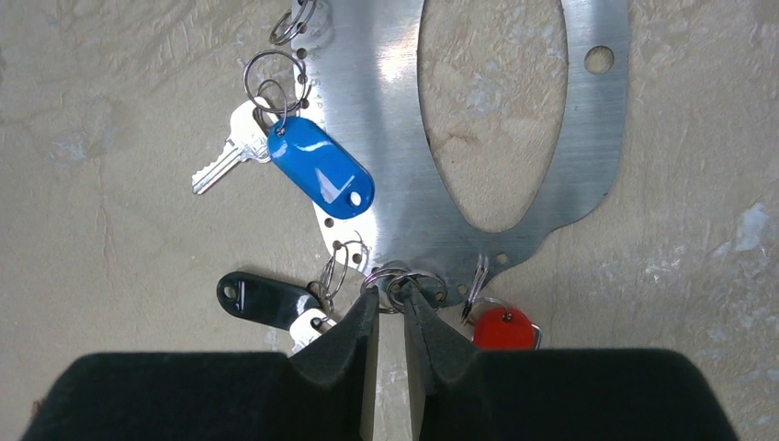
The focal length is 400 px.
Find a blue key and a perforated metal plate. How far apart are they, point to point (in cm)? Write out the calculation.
Blue key: pixel (310, 156), depth ≈ 15.2 cm
Perforated metal plate: pixel (358, 41), depth ≈ 14.9 cm
Gap across the image ≈ 4.7 cm
Depth gap = 15.2 - 14.9 = 0.3 cm
Total distance = √(gap across the image² + depth gap²) = √(4.7² + 0.3²) = 4.7 cm
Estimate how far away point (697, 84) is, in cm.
12.8
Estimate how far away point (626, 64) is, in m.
0.131
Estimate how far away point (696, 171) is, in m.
0.131
